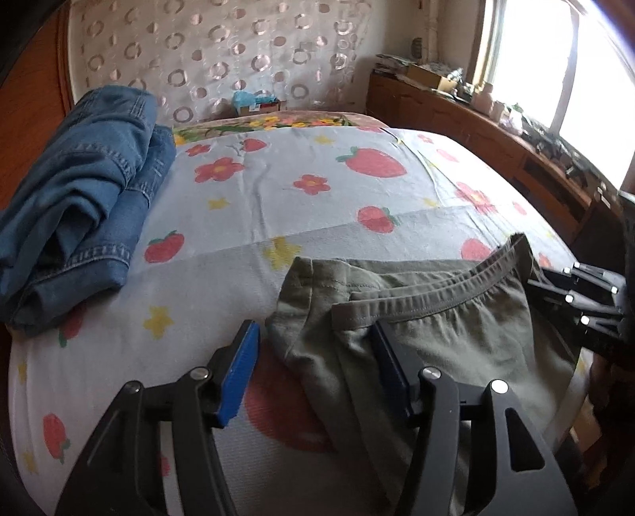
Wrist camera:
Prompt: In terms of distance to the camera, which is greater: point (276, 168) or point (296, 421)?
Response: I think point (276, 168).

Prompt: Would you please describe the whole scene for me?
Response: Folded blue denim and a grey-green garment lie on a bed covered with a printed sheet, with black gripper arms reaching in from the bottom and right. Behind the bed are a patterned curtain and a wooden ledge with assorted items on it, beneath a bright window.

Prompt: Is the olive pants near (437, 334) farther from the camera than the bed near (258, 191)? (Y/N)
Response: N

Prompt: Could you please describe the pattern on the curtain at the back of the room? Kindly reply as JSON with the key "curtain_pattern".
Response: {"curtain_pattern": "circles and dots"}

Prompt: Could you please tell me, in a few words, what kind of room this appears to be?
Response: A bedroom

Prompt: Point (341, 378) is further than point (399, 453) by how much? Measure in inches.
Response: About 1.0 in.

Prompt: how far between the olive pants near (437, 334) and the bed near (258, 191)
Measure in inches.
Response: Roughly 7.1 in in a straight line.

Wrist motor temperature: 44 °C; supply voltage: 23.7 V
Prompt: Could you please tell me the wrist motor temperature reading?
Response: The wrist motor temperature is 44 °C.

